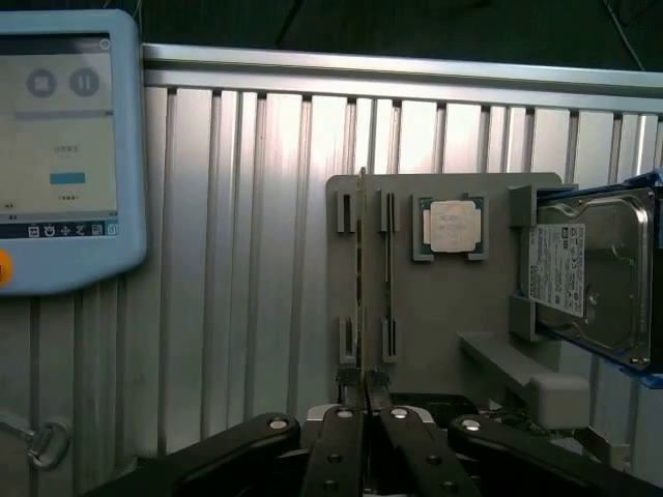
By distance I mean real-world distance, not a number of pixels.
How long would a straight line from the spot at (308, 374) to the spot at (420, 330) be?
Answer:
It's about 10.8 cm.
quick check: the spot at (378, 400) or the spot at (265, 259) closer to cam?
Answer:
The spot at (378, 400) is nearer the lens.
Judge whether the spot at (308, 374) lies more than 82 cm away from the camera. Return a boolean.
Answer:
false
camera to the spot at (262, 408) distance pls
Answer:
The depth is 37.1 cm.
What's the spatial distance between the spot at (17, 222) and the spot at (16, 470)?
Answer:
About 23.4 cm.
